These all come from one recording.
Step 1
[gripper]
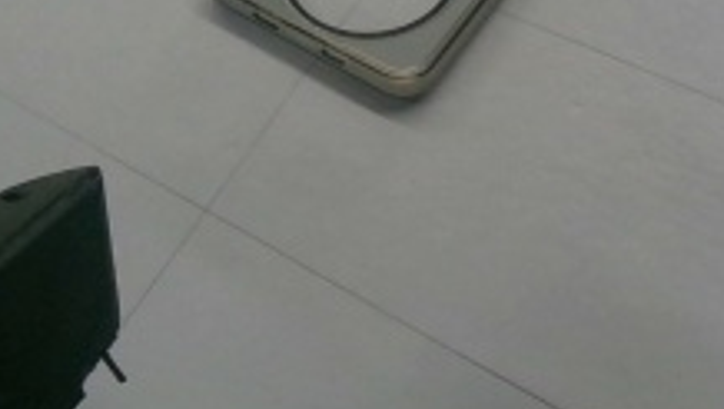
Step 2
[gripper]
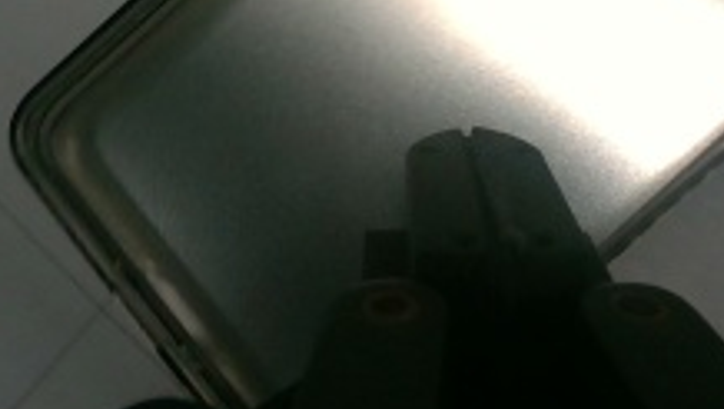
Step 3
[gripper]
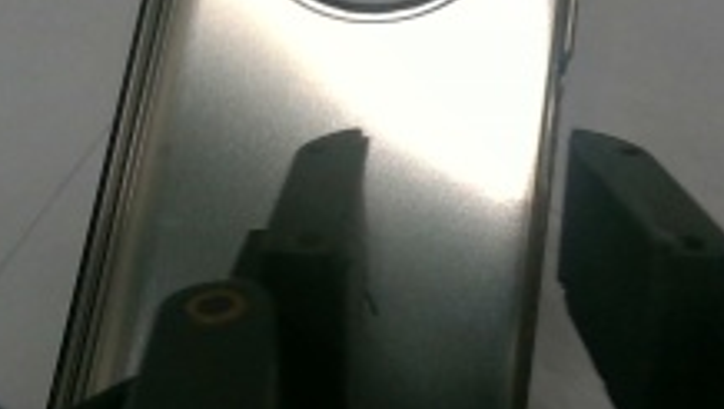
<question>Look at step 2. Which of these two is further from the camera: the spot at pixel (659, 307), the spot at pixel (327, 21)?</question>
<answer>The spot at pixel (327, 21)</answer>
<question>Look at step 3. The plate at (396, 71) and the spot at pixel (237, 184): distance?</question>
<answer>3.8 cm</answer>
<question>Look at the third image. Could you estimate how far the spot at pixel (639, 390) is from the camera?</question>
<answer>7.6 cm</answer>
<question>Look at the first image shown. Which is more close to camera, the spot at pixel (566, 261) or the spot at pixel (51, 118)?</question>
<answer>The spot at pixel (566, 261)</answer>
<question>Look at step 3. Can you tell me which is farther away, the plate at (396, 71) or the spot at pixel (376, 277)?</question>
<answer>The plate at (396, 71)</answer>
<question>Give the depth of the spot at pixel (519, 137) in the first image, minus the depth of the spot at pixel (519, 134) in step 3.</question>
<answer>5.8 cm</answer>
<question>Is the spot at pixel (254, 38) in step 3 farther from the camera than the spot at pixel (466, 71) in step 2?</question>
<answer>Yes</answer>
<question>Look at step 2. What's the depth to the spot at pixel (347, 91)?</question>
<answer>12.0 cm</answer>
